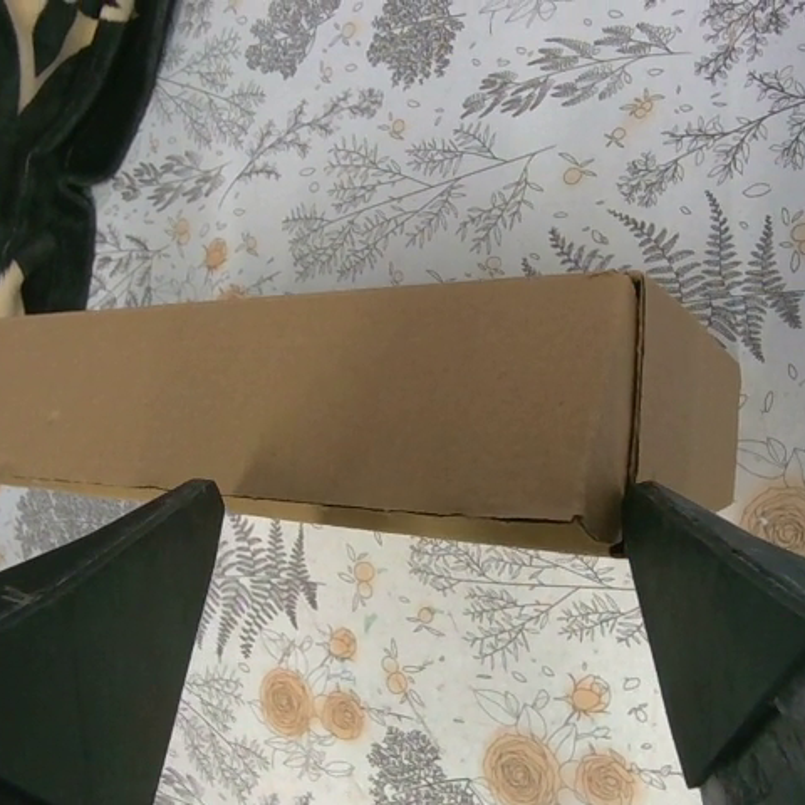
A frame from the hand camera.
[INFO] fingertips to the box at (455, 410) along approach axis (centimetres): 1.7
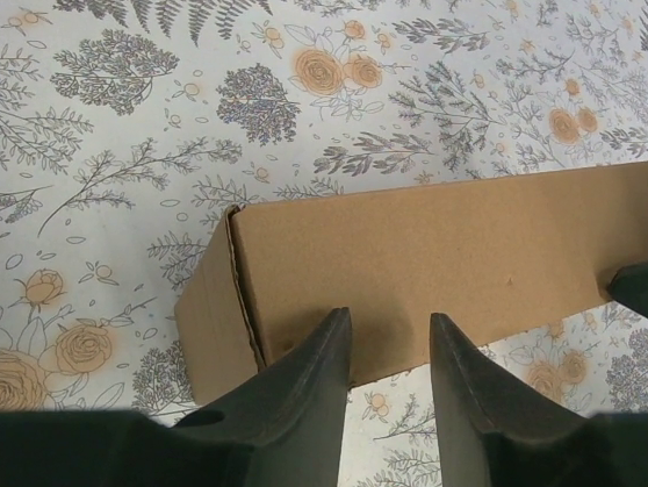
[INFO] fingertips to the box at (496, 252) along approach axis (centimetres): 4.1
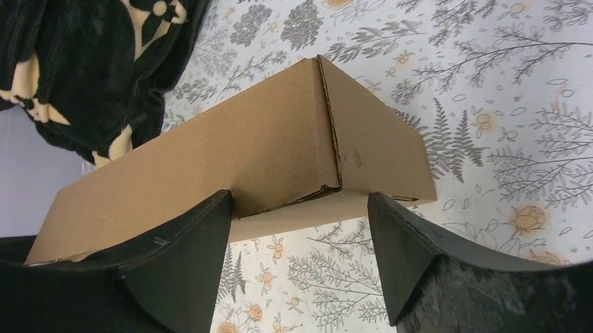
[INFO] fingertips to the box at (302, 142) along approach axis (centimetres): 0.6
